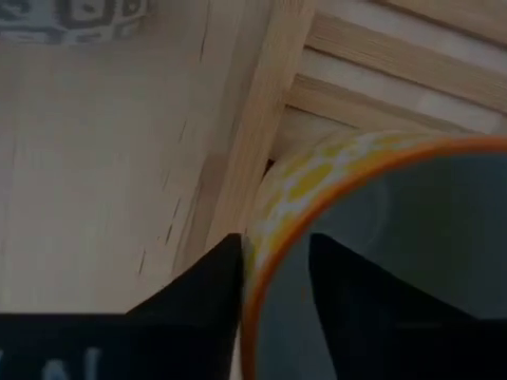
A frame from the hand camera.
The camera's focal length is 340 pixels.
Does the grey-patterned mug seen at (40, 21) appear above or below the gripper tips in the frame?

Above.

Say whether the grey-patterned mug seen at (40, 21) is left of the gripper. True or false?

True.

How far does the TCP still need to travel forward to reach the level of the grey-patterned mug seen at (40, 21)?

About 0.026 meters.

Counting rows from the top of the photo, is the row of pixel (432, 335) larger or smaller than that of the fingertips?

Larger.

